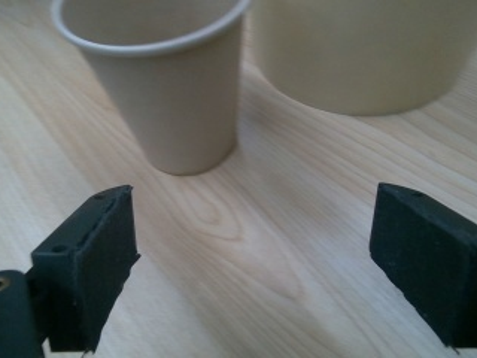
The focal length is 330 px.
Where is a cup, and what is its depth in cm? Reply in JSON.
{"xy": [364, 57], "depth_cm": 15.4}
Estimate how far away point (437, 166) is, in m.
0.163
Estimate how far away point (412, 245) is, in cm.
8.1
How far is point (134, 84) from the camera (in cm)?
11.2
